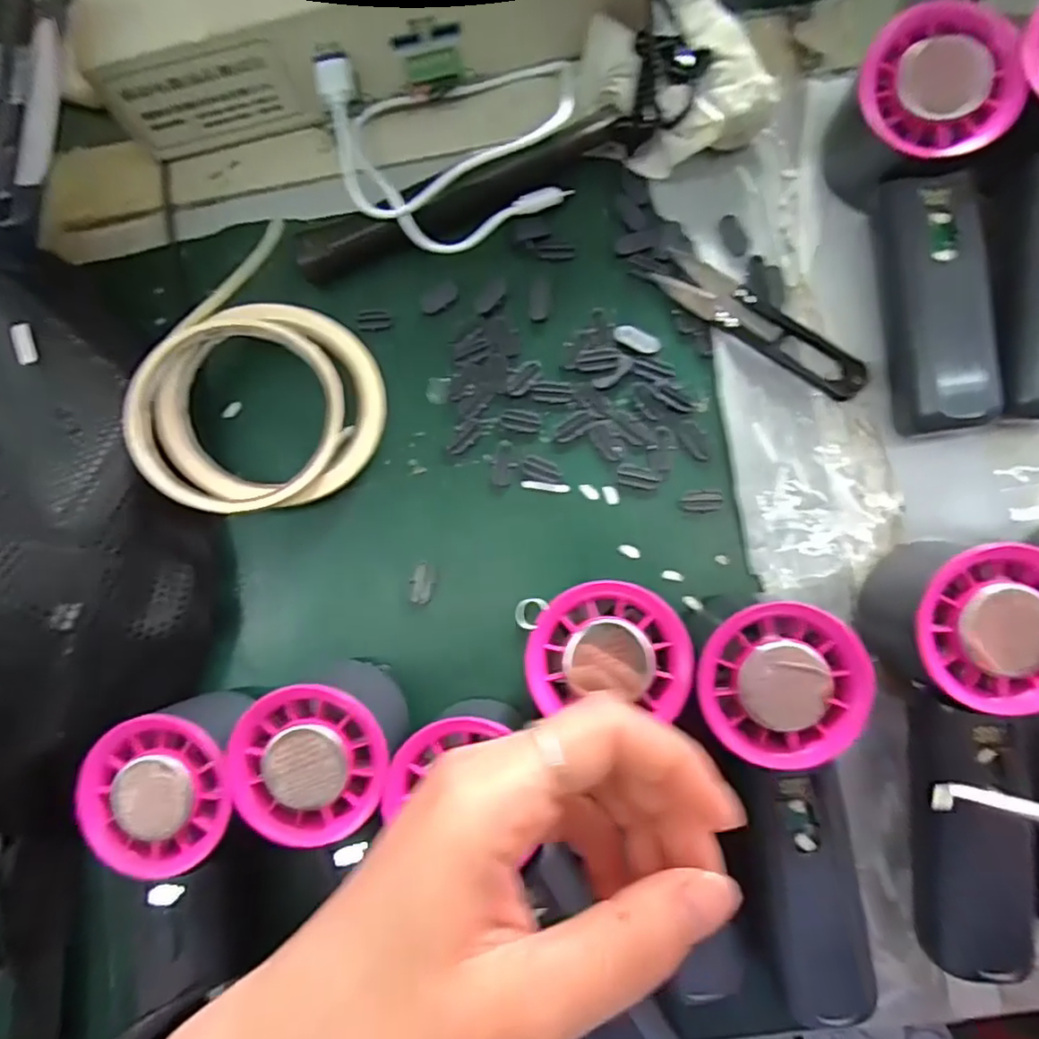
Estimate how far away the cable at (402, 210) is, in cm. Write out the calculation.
Opposite edges: (316, 91), (575, 91)
Actual size across the line of sight ≈ 11.7 cm
Size in pixels = 575 − 316 = 259 px
Focal length ≈ 630 px
Depth = focal length × actual size ÷ size in pixels = 630 × 11.7 ÷ 259 = 28.5 cm
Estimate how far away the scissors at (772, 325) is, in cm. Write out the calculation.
Opposite edges: (654, 272), (857, 395)
Actual size across the line of sight ≈ 10.5 cm
Size in pixels = √((857 − 654)² + (395 − 272)²) = 237 px
Depth = focal length × actual size ÷ size in pixels = 630 × 10.5 ÷ 237 = 27.9 cm
